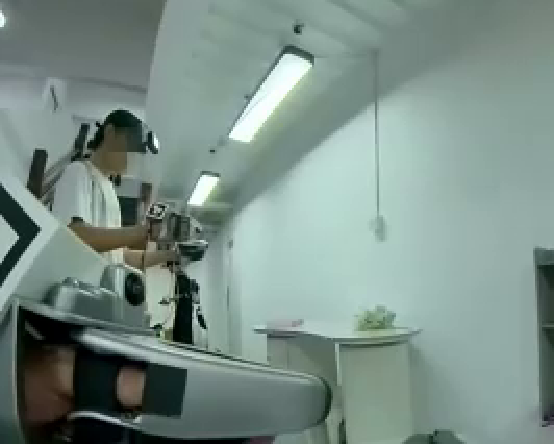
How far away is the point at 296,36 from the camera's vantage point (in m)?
2.143

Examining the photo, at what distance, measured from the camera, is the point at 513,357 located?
0.850 m

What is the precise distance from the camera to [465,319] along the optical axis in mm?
1095

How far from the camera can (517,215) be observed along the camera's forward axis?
93.6 cm

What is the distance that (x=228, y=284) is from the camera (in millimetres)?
5028

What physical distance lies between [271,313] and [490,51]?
2.850 m

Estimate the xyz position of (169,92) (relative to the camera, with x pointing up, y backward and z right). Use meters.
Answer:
(1.044, -2.783, -0.925)

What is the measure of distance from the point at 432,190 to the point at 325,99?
1.582 m

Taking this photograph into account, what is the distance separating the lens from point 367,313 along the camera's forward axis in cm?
125.1

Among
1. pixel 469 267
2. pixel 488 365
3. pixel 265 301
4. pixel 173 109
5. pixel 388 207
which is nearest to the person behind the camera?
pixel 488 365

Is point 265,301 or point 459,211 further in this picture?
point 265,301

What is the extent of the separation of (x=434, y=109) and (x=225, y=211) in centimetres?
418.6

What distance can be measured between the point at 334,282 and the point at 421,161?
1037mm

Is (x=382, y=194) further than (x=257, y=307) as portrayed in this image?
No

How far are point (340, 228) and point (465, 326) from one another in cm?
117.1

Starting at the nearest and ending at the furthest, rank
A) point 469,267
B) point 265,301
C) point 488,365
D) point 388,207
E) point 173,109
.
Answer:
point 488,365, point 469,267, point 388,207, point 173,109, point 265,301

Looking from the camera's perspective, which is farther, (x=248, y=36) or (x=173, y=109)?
(x=173, y=109)

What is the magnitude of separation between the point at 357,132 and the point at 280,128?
136.9 cm

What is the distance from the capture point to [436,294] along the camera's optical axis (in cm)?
127.3

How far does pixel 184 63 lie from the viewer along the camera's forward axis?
2.446 m

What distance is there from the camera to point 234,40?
87.36 inches

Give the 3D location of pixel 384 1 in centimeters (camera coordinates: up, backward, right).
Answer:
(137.4, -173.6, 51.0)

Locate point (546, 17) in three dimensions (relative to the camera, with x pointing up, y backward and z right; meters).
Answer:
(0.948, -0.907, 0.982)
